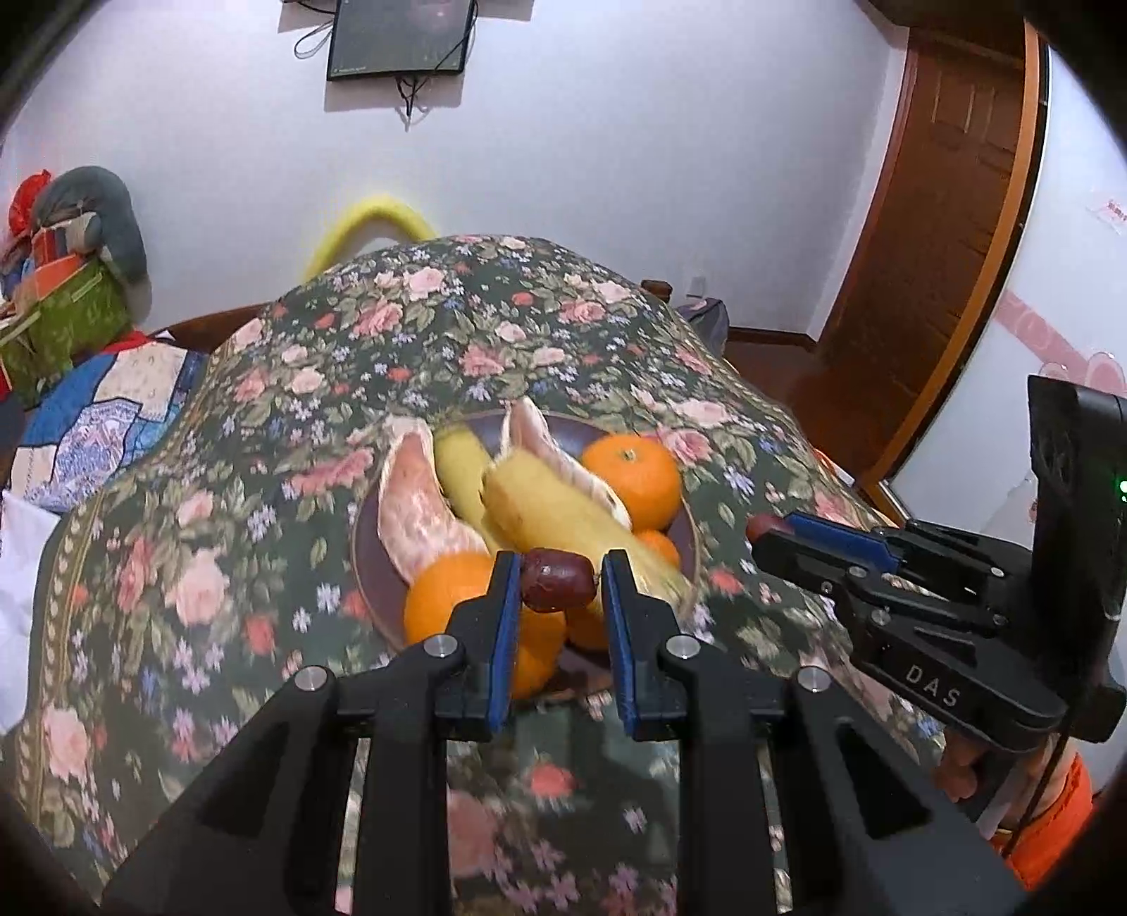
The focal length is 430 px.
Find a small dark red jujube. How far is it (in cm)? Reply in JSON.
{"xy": [559, 578], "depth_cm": 12.1}
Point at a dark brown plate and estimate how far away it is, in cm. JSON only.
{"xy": [367, 556], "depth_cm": 20.8}
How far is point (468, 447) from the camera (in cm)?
25.0
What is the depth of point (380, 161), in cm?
100.2
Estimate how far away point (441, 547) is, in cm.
19.8
